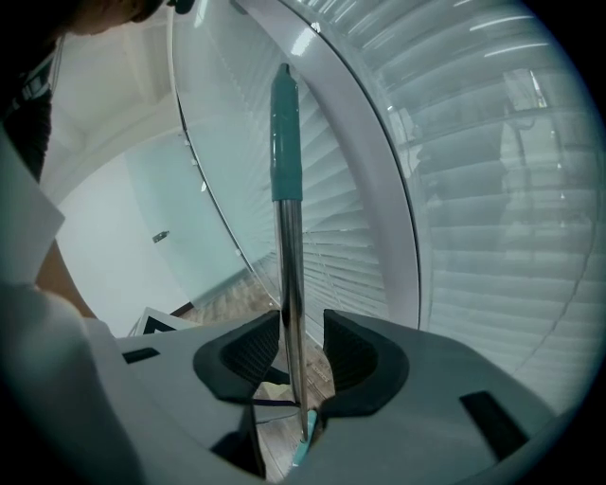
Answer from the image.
Measured from the camera, the pole @ column 291, row 285 is 10.4 cm away.
The surface at column 169, row 226 lies at roughly 131.1 cm from the camera.
From the viewpoint of this photo, the surface at column 278, row 116 is 8.7 cm away.
For the surface at column 286, row 206 versus the surface at column 266, row 307, the deeper object is the surface at column 266, row 307.
The camera is separated from the surface at column 187, row 293 by 155.3 cm.
